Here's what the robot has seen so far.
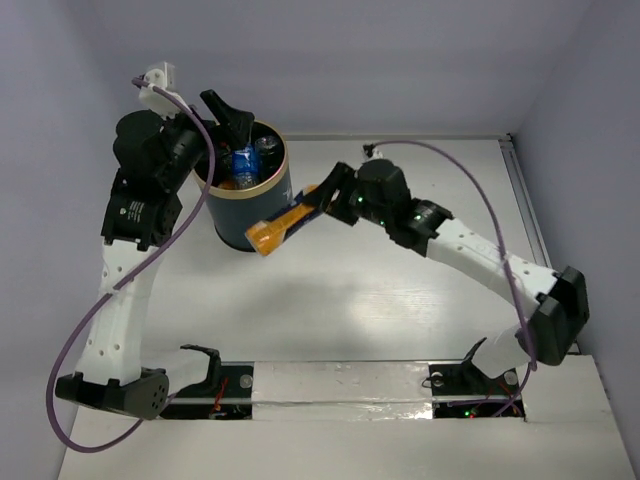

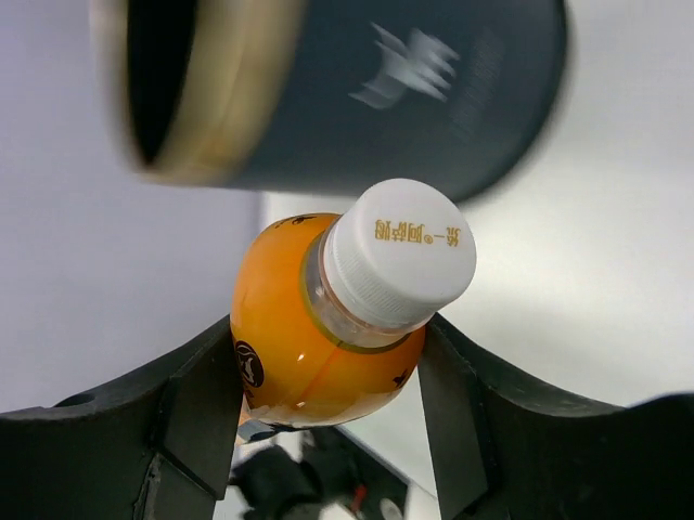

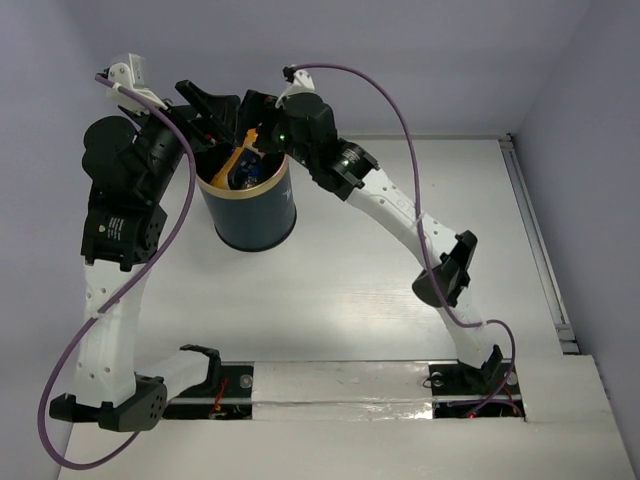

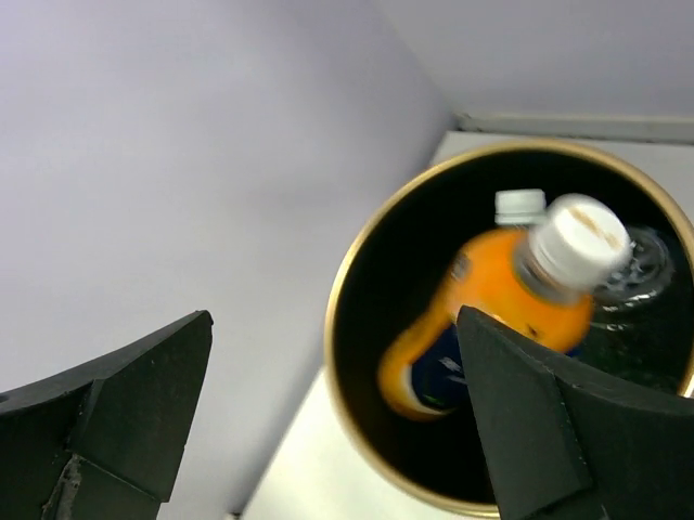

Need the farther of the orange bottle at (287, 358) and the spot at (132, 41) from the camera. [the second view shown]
spot at (132, 41)
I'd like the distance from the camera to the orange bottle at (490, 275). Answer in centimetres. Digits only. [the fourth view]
21.4
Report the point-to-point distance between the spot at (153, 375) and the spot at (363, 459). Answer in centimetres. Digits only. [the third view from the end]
49.2
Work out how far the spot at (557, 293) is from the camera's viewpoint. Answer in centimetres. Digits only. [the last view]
19.5
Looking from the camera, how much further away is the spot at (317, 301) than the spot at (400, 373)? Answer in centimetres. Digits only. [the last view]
35.2
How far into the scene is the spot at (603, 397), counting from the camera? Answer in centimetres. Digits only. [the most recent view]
7.1
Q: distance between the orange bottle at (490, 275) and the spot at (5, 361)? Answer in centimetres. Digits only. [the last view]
46.2
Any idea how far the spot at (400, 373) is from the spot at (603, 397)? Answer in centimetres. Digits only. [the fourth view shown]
22.3
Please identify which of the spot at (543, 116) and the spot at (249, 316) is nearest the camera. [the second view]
spot at (249, 316)
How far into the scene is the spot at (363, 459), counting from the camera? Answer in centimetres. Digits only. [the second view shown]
52.6
